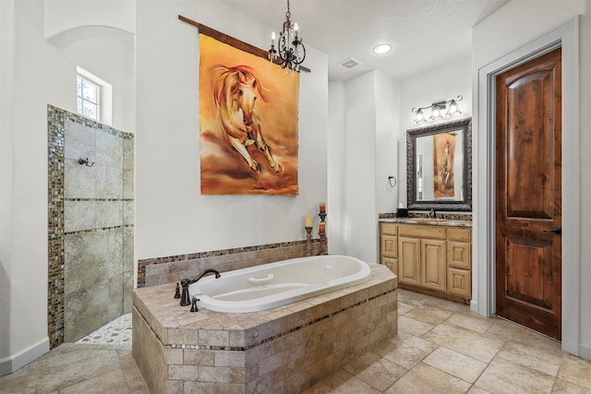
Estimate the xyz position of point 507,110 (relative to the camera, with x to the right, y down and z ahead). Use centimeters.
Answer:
(192, -79, 252)

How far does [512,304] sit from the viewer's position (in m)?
2.51

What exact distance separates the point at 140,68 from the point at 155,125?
413mm

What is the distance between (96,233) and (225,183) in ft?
4.13

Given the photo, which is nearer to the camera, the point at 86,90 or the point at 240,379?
the point at 240,379

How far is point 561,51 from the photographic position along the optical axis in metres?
2.06

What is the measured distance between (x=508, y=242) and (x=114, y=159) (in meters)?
3.77

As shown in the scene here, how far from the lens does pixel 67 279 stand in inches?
87.3

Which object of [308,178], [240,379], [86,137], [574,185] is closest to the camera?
[240,379]

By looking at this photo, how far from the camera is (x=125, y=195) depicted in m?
2.80

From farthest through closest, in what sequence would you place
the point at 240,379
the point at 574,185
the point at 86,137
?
the point at 86,137 > the point at 574,185 > the point at 240,379

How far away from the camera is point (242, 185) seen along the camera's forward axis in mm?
2486

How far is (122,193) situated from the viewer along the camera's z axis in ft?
9.10

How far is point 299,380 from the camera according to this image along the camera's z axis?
161 centimetres

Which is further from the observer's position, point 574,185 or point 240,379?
point 574,185

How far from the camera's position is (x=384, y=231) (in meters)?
3.61

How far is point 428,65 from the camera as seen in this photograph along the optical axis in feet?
11.7

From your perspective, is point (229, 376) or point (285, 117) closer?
point (229, 376)

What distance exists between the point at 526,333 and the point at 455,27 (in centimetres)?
288

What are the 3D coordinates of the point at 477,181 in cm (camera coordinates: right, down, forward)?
(177, -15, 270)

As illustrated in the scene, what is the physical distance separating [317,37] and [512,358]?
10.7 feet

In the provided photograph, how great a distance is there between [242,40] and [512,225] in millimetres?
2957

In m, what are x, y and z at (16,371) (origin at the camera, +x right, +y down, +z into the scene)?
(-1.81, 1.13, 1.80)
